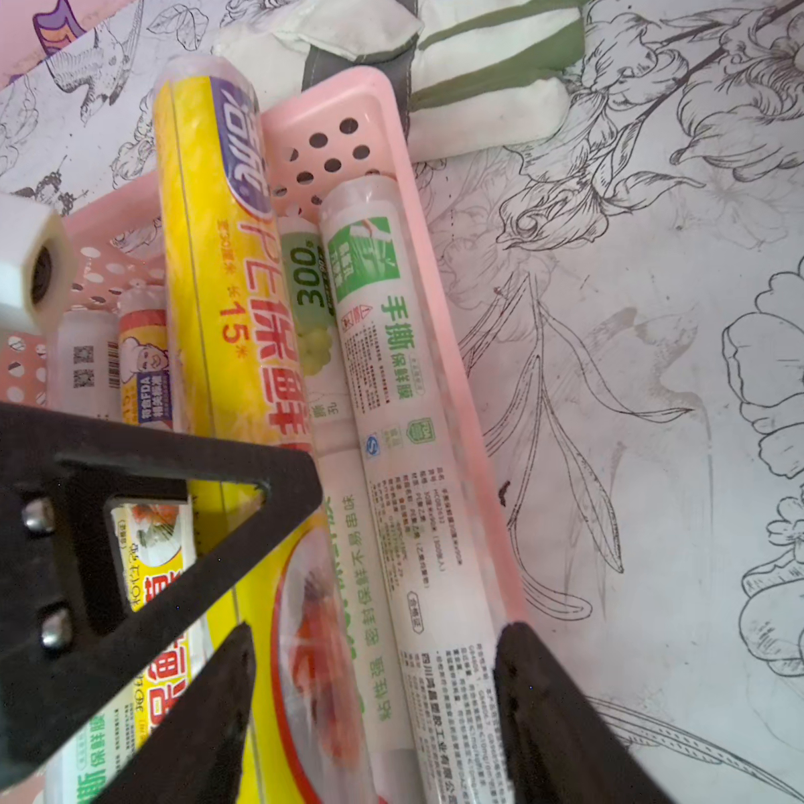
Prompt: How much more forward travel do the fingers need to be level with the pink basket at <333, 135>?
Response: 16.4 centimetres

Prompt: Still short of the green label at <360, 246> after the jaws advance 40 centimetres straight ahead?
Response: no

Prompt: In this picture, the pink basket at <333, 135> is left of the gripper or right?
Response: left

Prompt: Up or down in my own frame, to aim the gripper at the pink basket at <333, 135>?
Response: up

